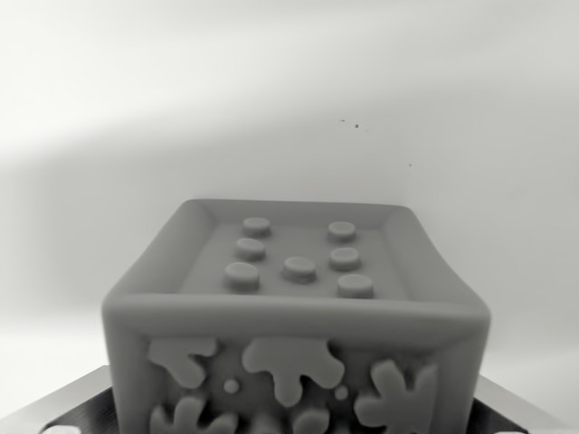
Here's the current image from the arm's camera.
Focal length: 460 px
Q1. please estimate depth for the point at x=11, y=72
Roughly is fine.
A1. about 11cm

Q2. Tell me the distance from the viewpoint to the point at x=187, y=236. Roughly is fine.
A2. about 9cm

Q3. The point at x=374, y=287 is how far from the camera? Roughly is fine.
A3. about 8cm

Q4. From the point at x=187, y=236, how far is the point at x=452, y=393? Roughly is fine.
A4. about 6cm

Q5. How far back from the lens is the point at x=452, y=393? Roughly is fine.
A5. about 7cm

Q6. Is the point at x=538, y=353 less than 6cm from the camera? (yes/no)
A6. no

